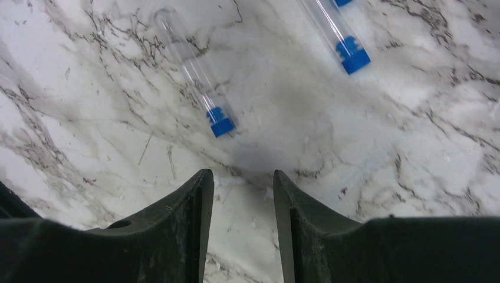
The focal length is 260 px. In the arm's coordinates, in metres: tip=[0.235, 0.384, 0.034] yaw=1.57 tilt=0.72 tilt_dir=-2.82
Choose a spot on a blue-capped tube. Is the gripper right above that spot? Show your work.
Blue-capped tube: pixel (193, 68)
Where the gripper would land: (251, 166)
Error right in the image ≈ -0.036 m
Error up in the image ≈ 0.063 m
Image right, in the arm's axes = (cos(yaw), sin(yaw)) = (cos(1.57), sin(1.57)) = (0.001, 1.000)
Image up, in the arm's axes = (-sin(yaw), cos(yaw)) = (-1.000, 0.001)
Move = error right × image right + error up × image up = -0.036 × (0.001, 1.000) + 0.063 × (-1.000, 0.001) = (-0.063, -0.036) m
New position = tip + move = (0.235, 0.384) + (-0.063, -0.036) = (0.172, 0.348) m
Distance to move = √((-0.063)² + (-0.036)²) = 0.073 m
Lined up (within 0.02 m)? 0.073 ≥ 0.02, so no
